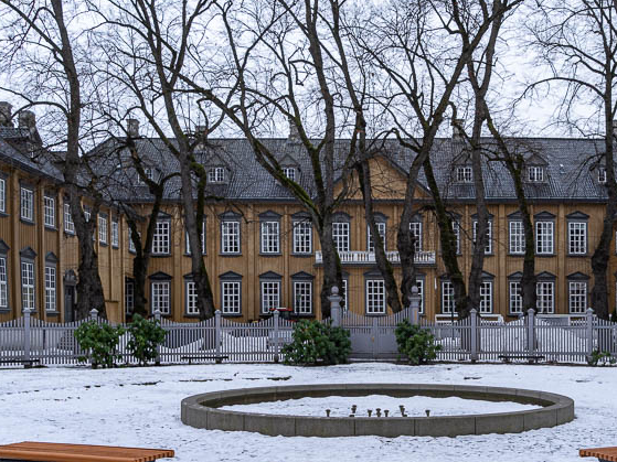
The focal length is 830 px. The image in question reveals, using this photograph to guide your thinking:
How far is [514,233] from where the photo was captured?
155 ft

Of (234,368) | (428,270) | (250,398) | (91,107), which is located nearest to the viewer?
(250,398)

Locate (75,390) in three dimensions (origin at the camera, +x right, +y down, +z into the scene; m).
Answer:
(-4.50, 3.11, 16.35)

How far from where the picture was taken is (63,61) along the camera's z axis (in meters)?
27.5

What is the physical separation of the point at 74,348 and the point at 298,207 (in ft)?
83.1

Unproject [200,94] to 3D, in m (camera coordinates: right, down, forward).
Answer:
(-3.47, -4.42, 27.36)

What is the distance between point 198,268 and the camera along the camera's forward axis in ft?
95.4

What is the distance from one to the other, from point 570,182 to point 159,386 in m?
36.0

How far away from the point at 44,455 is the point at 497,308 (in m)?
41.9

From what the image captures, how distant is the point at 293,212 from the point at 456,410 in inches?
1431

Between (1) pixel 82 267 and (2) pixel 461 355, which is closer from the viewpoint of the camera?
(2) pixel 461 355

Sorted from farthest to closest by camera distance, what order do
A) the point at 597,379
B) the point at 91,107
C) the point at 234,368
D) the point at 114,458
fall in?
the point at 91,107, the point at 234,368, the point at 597,379, the point at 114,458

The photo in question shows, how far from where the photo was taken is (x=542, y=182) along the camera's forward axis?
4750 cm

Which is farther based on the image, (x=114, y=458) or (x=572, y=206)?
(x=572, y=206)

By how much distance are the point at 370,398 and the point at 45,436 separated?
521cm

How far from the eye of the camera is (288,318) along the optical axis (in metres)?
45.1

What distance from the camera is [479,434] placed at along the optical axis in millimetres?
9678

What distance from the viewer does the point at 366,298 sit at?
1839 inches

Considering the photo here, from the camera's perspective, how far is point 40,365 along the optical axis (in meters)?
23.3

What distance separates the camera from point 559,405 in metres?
10.8

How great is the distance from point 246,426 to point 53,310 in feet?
96.1

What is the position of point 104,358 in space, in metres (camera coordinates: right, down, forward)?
(-5.51, 3.48, 22.82)

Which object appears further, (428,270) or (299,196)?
(428,270)
